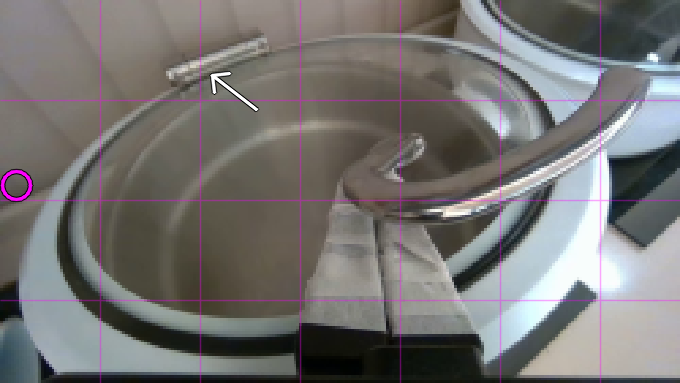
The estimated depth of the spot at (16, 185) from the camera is 15.4 in.
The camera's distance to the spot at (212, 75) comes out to 14.1 in.
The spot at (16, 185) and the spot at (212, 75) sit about 10.5 in from each other.
